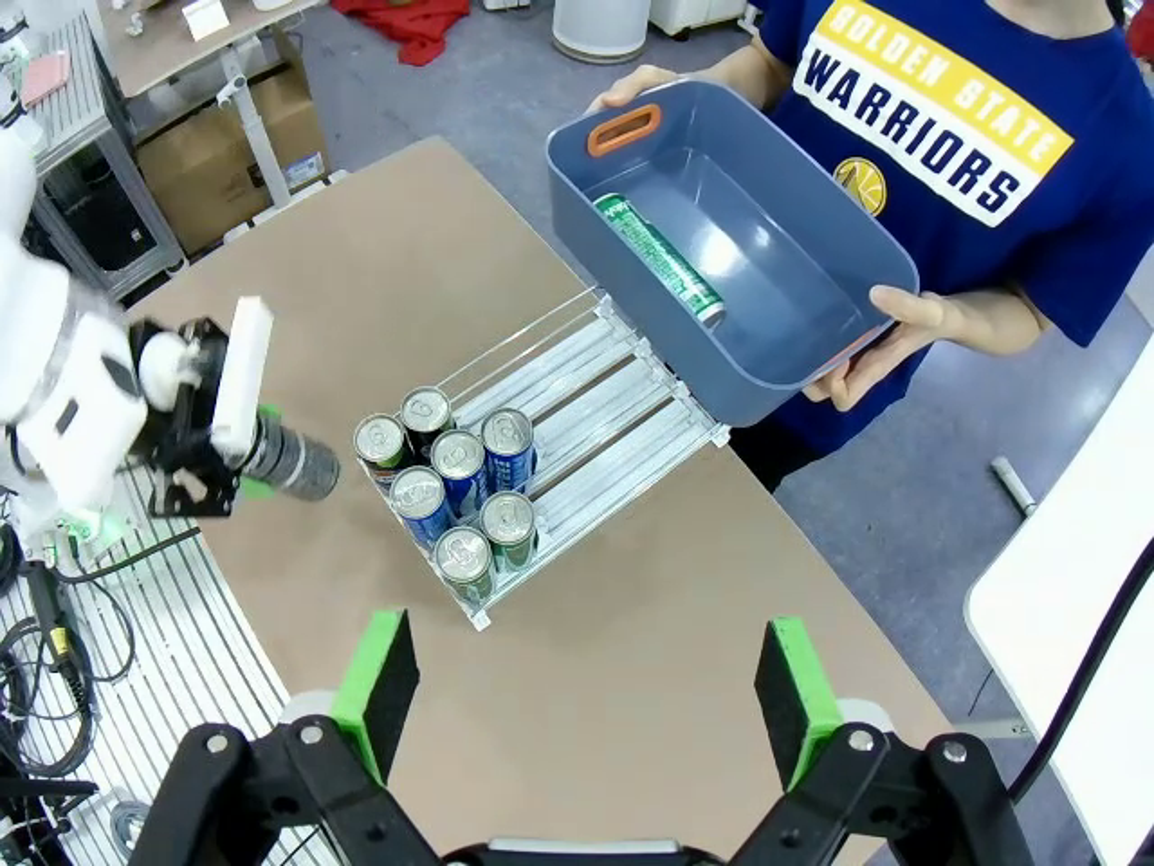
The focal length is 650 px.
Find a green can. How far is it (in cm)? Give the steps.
Pixel: (507, 515)
Edges: (488, 535), (534, 526)
Size in pixels = sqrt((534 - 488)**2 + (535 - 526)**2) = 47 px
Real size ~ 4.3 cm
Distance from the camera = focal length * real size / size in pixels = 650 * 4.3 / 47 = 59.5 cm
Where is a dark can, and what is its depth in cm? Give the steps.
Pixel: (458, 451)
Edges: (444, 481), (486, 463)
Size in pixels = sqrt((486 - 444)**2 + (481 - 463)**2) = 46 px
Real size ~ 4.3 cm
Distance from the camera = focal length * real size / size in pixels = 650 * 4.3 / 46 = 60.8 cm
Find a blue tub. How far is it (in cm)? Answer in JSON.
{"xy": [787, 248], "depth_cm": 55.3}
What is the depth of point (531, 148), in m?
2.121
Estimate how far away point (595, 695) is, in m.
0.668
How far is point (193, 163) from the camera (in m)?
1.583
